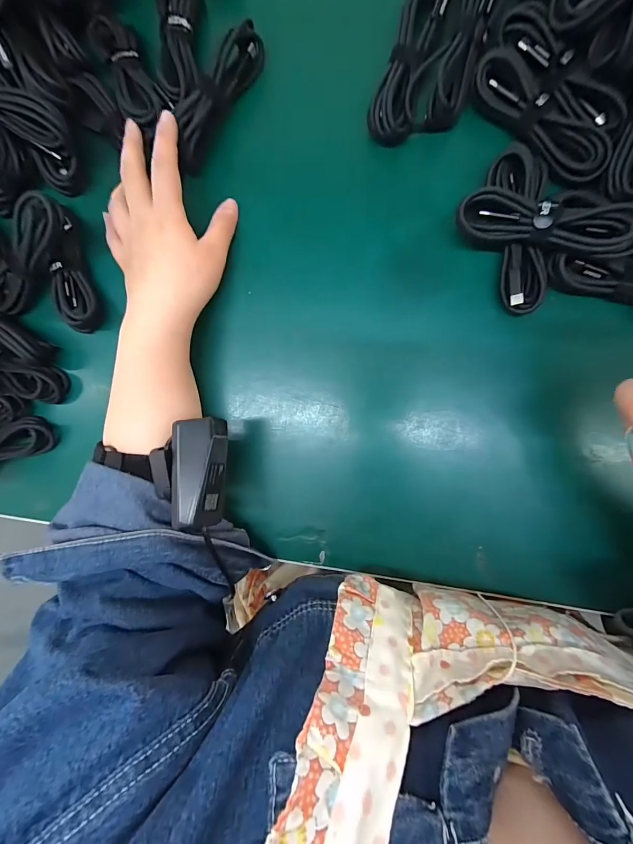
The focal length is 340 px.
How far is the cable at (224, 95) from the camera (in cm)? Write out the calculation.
Endpoints: (256, 32), (178, 153)
Real size ≈ 11.2 cm
Size in the image = √((256 − 178)² + (153 − 32)²) = 144 px
Depth = focal length × real size / size in the image = 340 × 11.2 / 144 = 26.4 cm
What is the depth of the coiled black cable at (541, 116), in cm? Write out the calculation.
Endpoints: (482, 57), (607, 165)
Real size ≈ 11.8 cm
Size in the image = √((607 − 482)² + (165 − 57)²) = 165 px
Depth = focal length × real size / size in the image = 340 × 11.8 / 165 = 24.3 cm
